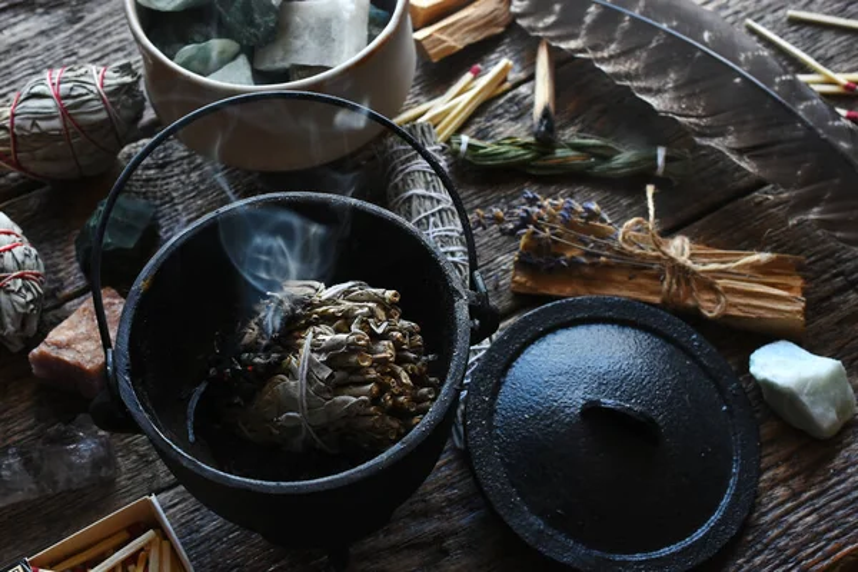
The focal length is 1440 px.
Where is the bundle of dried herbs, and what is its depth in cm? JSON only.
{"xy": [647, 266], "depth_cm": 47.9}
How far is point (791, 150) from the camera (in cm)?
48.4
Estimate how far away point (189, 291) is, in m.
0.427
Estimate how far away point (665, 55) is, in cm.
50.5
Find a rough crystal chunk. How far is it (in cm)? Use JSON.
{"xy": [77, 348], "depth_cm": 45.3}
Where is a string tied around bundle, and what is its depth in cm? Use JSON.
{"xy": [679, 263], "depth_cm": 47.2}
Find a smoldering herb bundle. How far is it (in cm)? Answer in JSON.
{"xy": [323, 371], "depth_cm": 39.2}
